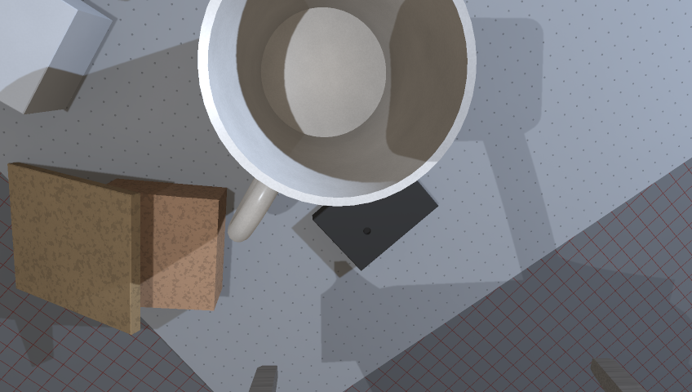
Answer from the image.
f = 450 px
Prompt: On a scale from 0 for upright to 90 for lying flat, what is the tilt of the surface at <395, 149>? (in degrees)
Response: 4°

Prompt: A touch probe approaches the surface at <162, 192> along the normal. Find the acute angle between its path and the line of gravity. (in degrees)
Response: 88°

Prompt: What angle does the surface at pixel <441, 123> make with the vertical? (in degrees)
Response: 4°

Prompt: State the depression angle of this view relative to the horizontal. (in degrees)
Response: 74°

